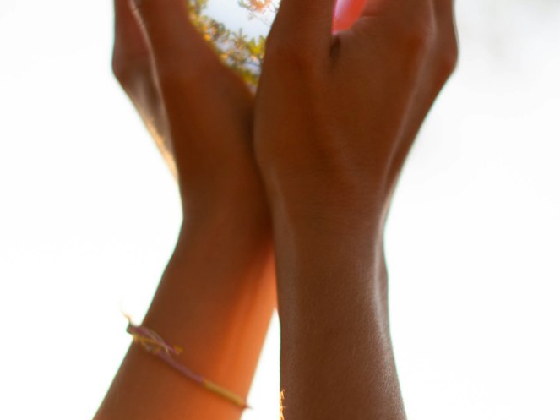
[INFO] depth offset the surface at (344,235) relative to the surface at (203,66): -0.126 m
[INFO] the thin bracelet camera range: 0.471 m
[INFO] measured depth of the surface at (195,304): 0.496 m
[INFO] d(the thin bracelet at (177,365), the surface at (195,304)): 0.033 m
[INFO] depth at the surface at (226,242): 0.513 m
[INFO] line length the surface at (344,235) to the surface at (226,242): 0.089 m
